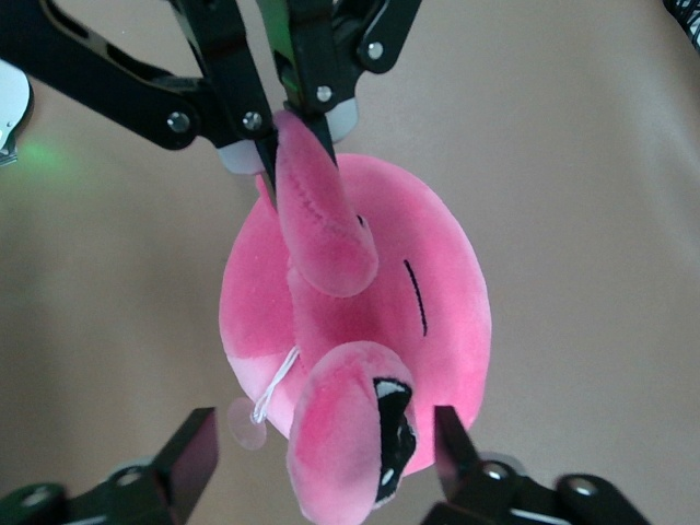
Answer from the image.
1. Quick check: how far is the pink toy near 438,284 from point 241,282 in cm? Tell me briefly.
Around 9.8 cm.
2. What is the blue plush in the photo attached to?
The plush is pink, not blue, and it has a clear suction cup attached by a white string.
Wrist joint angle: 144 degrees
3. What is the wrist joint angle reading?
The wrist joint angle reads 144 degrees.
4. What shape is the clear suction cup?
The suction cup is round.
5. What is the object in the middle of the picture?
A pink plush toy
